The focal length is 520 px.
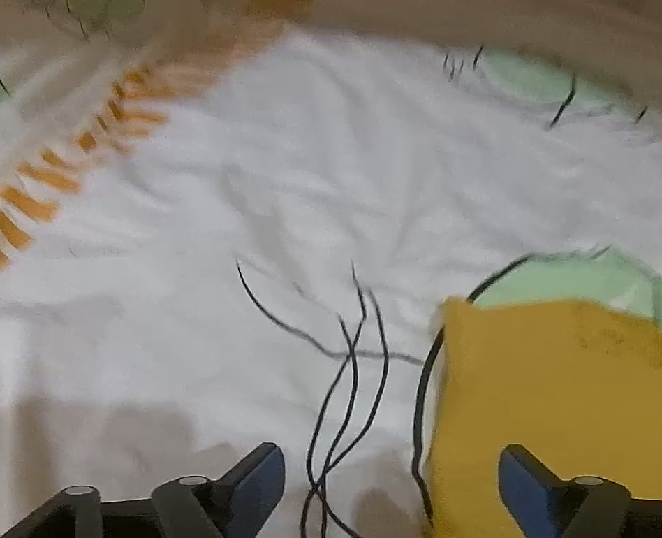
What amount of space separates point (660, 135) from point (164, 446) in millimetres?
538

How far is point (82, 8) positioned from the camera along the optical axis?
1.666 feet

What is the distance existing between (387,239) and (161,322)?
135 mm

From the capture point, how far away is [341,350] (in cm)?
23.2

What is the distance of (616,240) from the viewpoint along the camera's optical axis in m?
0.32

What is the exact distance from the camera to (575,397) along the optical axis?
209 mm

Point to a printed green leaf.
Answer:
[579,283]

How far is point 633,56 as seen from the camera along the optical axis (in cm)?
65.3

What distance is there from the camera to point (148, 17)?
55.0cm

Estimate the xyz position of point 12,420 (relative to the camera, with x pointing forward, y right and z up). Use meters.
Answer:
(0.181, -0.136, -0.057)

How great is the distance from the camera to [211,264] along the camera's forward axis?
264 millimetres

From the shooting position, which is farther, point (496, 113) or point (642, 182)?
point (496, 113)

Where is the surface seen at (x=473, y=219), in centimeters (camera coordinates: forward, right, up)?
(31.1, 8.7, 3.1)

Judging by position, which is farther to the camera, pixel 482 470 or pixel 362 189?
pixel 362 189

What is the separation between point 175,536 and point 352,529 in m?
0.10

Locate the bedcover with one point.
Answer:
(274, 205)

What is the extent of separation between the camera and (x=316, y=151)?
375 millimetres

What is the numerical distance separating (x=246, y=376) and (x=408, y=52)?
1.687ft

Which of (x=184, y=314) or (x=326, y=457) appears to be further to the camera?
(x=184, y=314)
